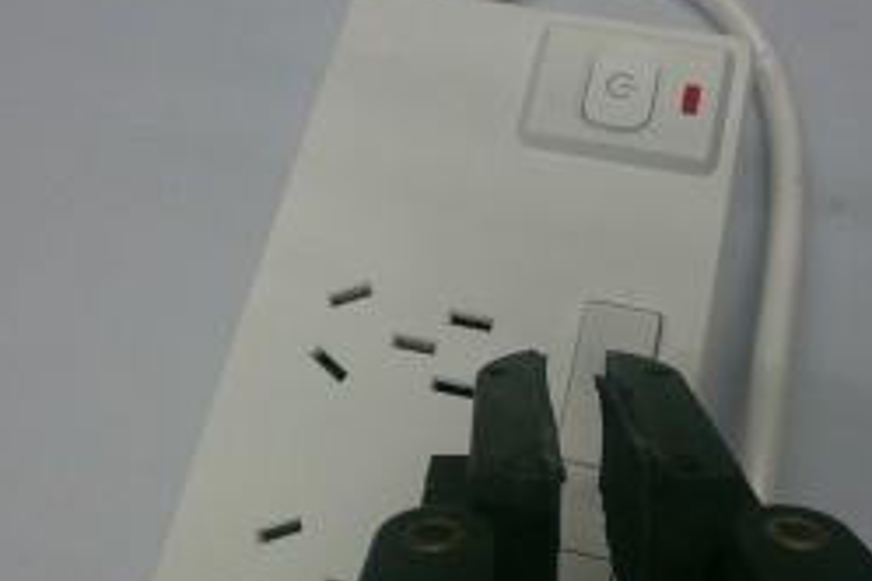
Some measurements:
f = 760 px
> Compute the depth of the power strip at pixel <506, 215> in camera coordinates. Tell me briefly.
Approximately 0.142 m.
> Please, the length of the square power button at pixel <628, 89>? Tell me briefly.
I'd guess 0.037 m.
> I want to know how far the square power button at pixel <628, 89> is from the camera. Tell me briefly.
0.145 m or so.
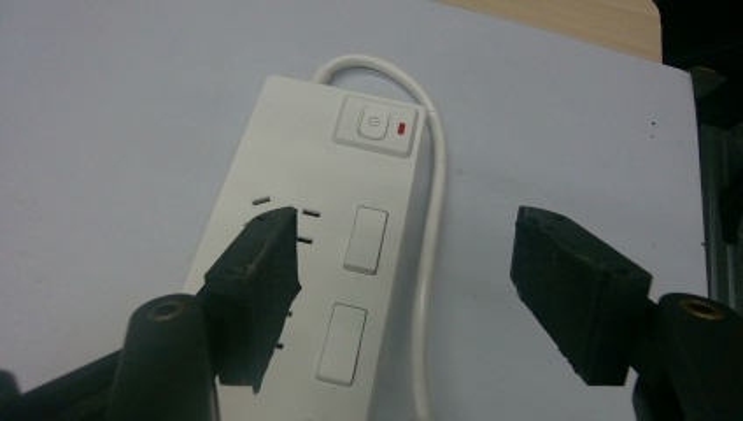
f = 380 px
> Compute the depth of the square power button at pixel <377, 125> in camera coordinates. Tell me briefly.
Approximately 0.184 m.
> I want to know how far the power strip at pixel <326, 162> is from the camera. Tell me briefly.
0.178 m or so.
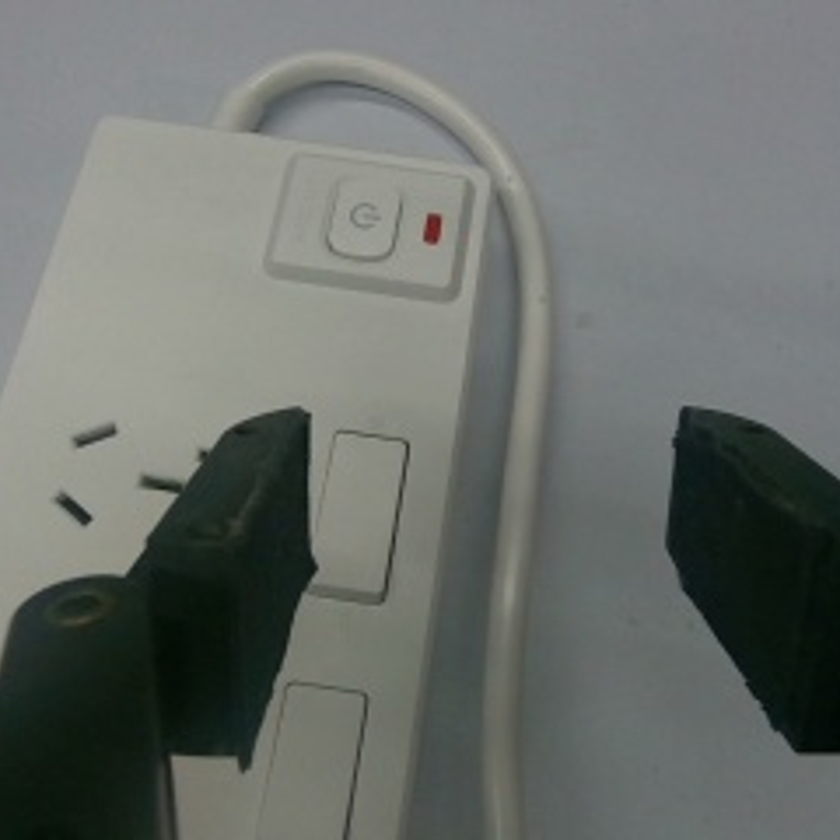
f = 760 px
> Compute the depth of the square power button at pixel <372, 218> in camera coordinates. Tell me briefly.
Approximately 0.149 m.
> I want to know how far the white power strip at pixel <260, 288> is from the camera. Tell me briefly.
0.146 m or so.
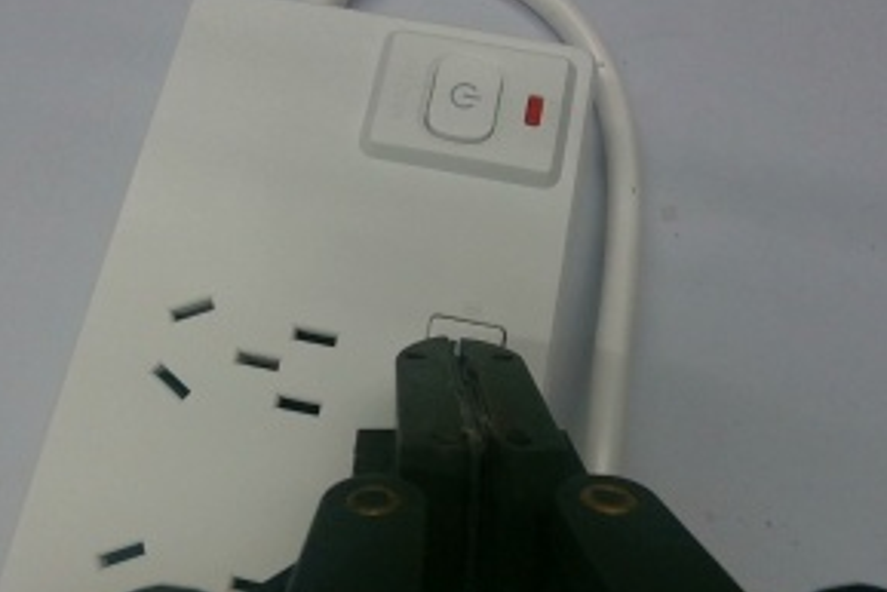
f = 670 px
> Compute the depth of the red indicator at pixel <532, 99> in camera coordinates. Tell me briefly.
Approximately 0.127 m.
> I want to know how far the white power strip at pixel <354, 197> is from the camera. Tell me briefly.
0.125 m or so.
